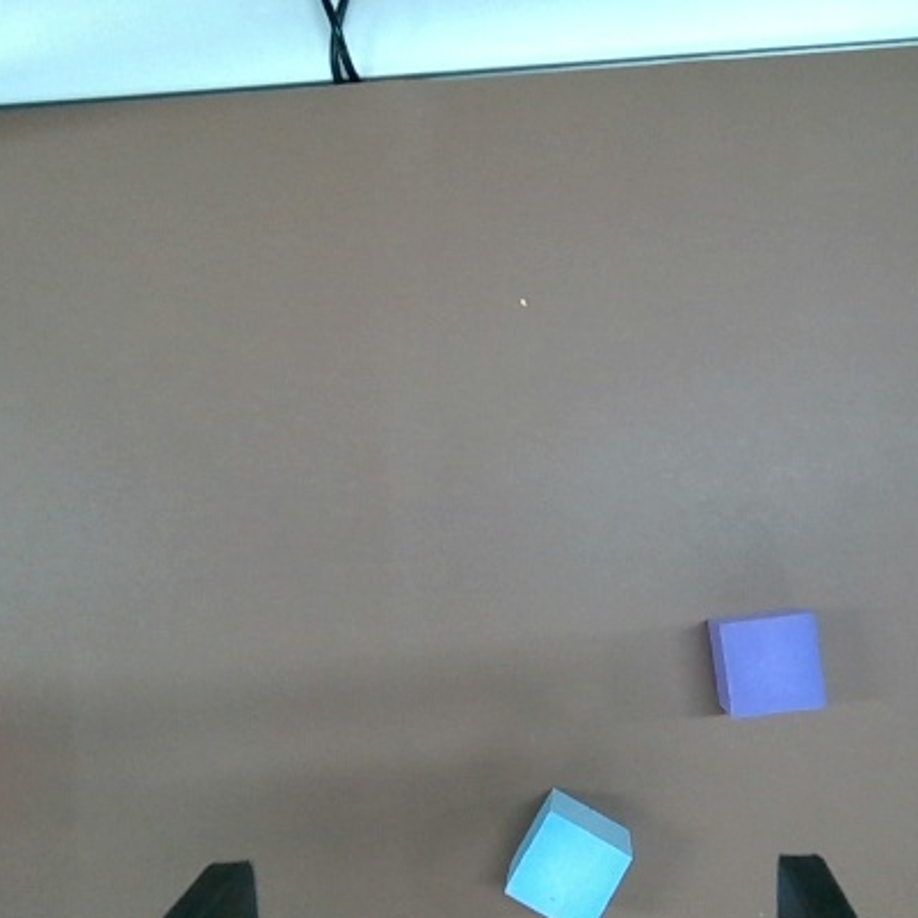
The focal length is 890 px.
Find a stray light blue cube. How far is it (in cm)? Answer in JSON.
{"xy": [574, 857], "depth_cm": 54.9}
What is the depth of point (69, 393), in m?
0.61
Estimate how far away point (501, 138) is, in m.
0.61
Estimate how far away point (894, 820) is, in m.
0.60
